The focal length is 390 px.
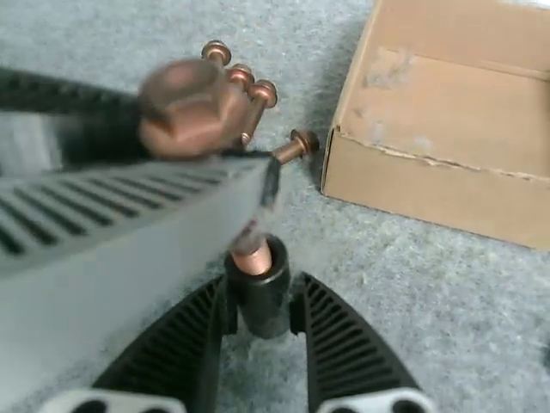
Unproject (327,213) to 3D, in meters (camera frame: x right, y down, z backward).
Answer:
(0.024, 0.004, -0.213)

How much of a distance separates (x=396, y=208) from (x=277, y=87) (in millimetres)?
132

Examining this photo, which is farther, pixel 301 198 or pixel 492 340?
pixel 301 198

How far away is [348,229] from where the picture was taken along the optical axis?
20.8 cm

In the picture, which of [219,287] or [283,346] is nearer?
[219,287]

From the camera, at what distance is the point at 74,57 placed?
294 millimetres

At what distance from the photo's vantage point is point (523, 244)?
0.200 m

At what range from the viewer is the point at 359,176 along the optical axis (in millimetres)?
192

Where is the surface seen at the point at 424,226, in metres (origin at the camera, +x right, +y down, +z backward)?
(0.075, 0.011, -0.210)

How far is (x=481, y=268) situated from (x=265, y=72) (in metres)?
0.197

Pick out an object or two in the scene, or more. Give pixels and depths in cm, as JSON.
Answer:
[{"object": "short black sleeve", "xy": [257, 284], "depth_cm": 11.1}]

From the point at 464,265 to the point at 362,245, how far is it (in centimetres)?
5.2

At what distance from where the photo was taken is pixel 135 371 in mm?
81

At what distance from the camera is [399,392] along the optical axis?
7.5 cm

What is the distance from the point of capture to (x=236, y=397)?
158 millimetres

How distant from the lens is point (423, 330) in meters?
0.177

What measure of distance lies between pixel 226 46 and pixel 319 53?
0.074 meters

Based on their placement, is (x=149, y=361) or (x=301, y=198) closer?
(x=149, y=361)
